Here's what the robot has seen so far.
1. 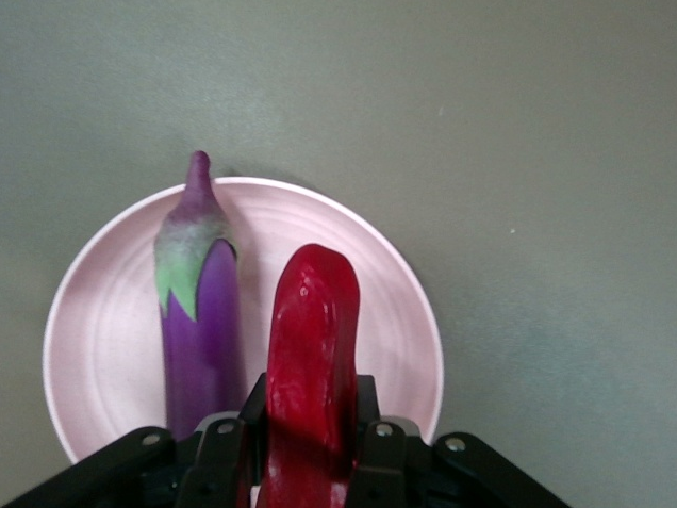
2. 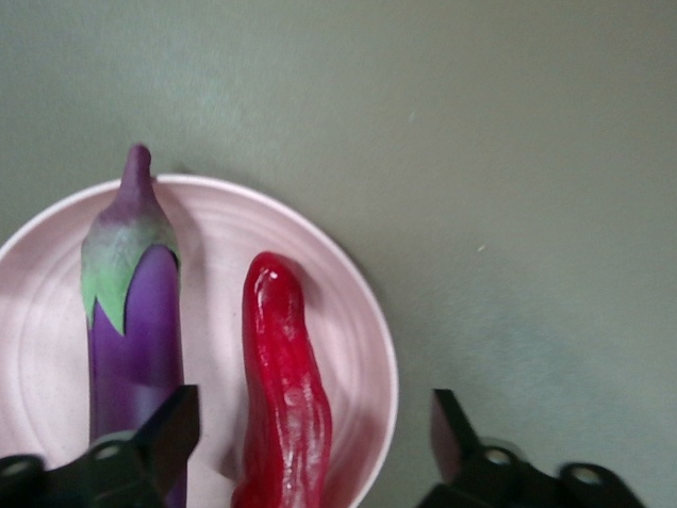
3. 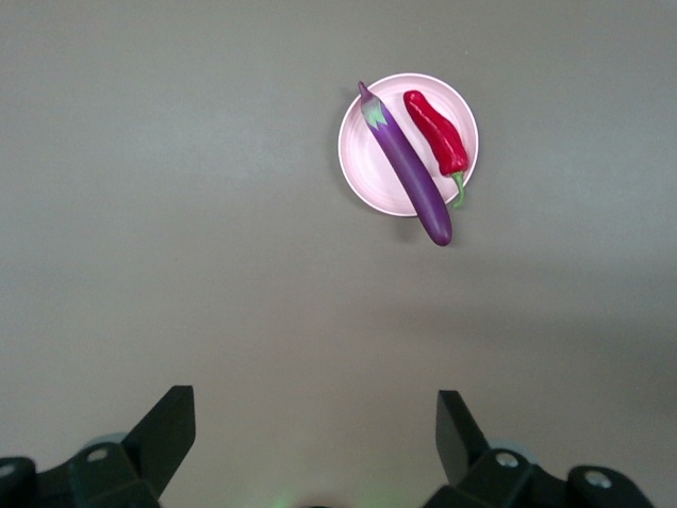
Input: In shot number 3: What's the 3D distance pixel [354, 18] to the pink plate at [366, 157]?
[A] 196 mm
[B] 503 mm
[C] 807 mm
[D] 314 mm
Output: A
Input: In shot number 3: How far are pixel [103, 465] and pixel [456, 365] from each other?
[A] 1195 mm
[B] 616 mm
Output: B
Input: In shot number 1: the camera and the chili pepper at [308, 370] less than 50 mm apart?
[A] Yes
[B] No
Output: B
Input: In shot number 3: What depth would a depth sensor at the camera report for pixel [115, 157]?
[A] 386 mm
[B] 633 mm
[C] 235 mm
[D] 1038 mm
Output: B
